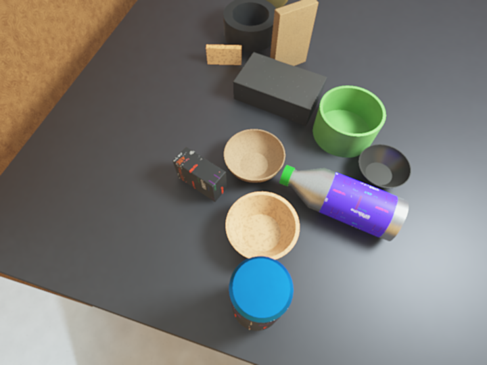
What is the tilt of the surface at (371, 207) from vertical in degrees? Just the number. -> 67
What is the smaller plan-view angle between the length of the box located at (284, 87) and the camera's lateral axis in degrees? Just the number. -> 26
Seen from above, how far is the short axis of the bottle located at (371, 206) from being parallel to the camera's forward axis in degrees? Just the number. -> 26
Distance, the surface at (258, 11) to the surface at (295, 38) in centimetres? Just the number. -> 15.2
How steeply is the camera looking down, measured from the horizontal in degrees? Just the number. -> 62
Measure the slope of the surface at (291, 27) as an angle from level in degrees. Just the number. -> 90
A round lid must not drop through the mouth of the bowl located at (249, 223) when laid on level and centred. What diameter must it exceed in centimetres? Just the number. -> 9.3
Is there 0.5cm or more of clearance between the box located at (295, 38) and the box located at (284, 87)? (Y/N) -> Y
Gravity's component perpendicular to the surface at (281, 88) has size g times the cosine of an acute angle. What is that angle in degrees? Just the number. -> 0
